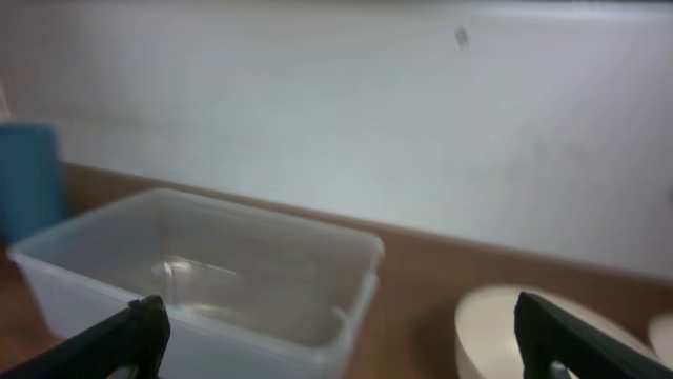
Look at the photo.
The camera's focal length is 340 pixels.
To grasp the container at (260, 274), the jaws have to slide left.
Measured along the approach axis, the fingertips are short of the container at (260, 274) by 0.29 metres.
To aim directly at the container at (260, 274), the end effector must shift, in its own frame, down.
